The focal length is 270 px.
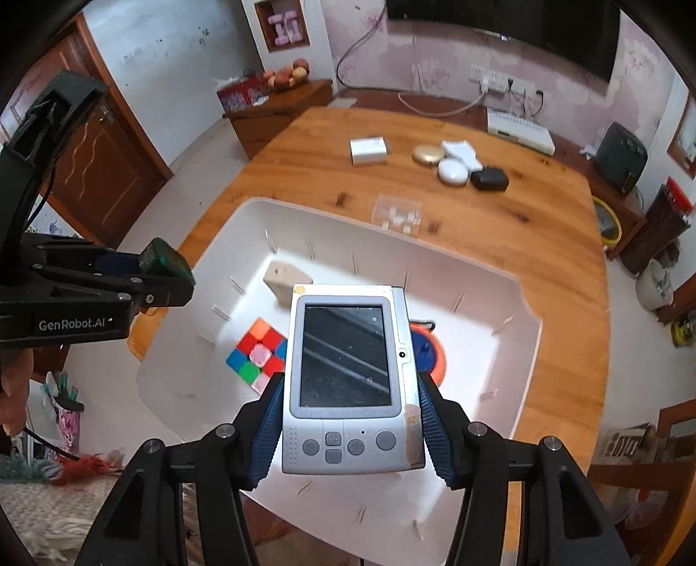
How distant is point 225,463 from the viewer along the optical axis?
0.200ft

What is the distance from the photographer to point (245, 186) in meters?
0.41

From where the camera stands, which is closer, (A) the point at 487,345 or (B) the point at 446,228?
(A) the point at 487,345

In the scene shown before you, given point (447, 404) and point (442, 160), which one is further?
point (442, 160)

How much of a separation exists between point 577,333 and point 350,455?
31.6 centimetres

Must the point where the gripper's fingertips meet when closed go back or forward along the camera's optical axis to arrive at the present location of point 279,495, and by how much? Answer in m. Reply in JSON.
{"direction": "forward", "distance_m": 0.050}

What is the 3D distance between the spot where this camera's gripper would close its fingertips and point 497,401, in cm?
14.5

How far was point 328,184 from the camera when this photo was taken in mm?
380

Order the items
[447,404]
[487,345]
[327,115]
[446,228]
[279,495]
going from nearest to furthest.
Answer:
[447,404] → [279,495] → [487,345] → [446,228] → [327,115]

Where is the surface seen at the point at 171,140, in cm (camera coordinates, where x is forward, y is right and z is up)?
(157.1, -155.0, 142.8)

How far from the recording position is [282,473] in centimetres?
22.3

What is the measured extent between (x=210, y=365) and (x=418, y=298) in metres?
0.25

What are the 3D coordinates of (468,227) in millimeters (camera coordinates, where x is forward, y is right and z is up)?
(319, 153, 106)

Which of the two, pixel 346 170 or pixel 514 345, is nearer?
pixel 514 345

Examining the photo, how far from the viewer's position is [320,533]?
0.458 feet

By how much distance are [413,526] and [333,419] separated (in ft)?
0.64

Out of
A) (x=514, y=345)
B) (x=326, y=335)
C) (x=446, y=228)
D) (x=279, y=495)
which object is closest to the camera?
(x=326, y=335)

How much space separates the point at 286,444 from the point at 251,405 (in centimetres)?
2.0

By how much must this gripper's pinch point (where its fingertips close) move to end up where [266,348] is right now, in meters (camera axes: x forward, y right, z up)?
(0.095, -0.076, 0.000)

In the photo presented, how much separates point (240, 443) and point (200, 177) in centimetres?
212.2

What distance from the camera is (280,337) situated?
22.7 cm

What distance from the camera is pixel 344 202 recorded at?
359 millimetres

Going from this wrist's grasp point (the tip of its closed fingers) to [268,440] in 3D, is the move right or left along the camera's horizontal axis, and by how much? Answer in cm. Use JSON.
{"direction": "left", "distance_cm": 3.1}

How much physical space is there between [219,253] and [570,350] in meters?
0.41

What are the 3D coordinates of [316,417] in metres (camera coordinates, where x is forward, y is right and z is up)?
(0.097, -0.014, -0.042)

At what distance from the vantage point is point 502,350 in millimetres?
235

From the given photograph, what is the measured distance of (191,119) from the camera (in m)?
1.62
